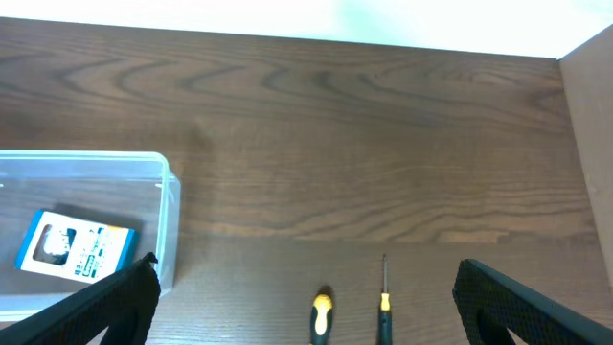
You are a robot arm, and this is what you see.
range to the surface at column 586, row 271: 488 mm
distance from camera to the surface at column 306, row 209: 478 mm
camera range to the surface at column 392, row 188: 499 mm
